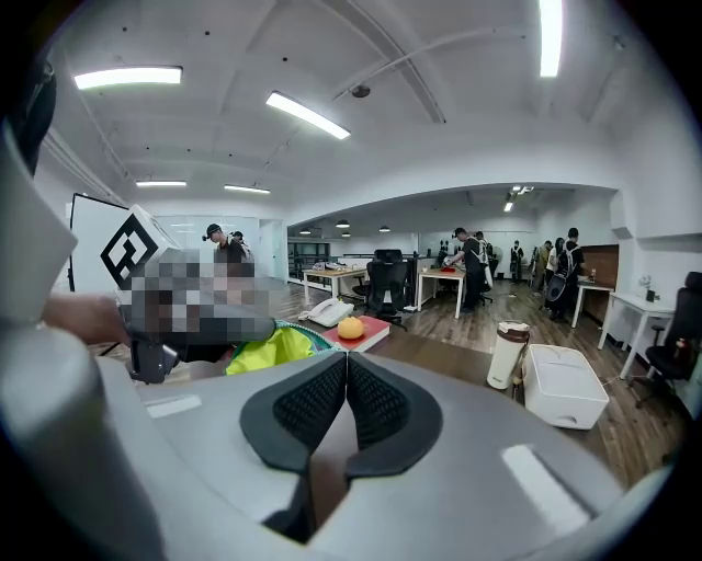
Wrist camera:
Measured from the camera, point x=421, y=279 sits behind the pouch at x=269, y=351 by 2.61 m.
The range from the camera to point x=372, y=283 is 2.07 m.
From where the picture was taken, point x=360, y=147 is about 3.04 m away.
The depth at point x=380, y=275 is 2.00 m.
The range from the camera to point x=302, y=124 is 2.37 m.
The distance between the lens and point x=229, y=319 is 0.13 m.
